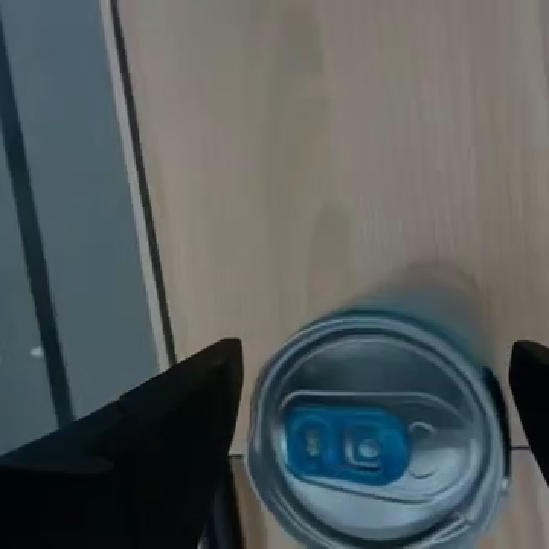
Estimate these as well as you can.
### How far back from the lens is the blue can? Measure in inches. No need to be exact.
Approximately 3 inches.

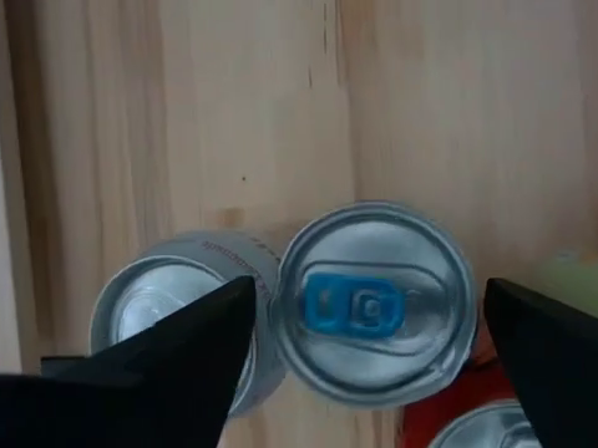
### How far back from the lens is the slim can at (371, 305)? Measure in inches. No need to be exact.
Approximately 4 inches.

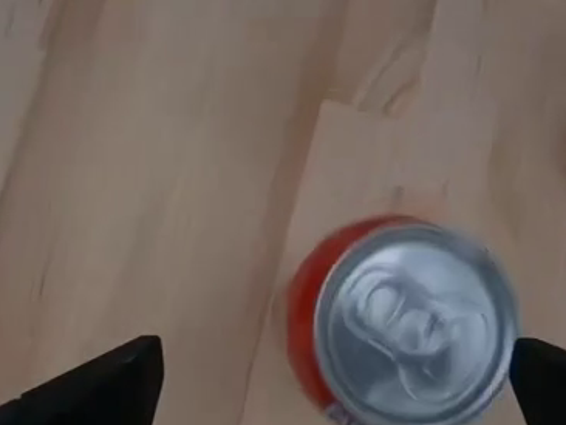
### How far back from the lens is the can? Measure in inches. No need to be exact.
Approximately 5 inches.

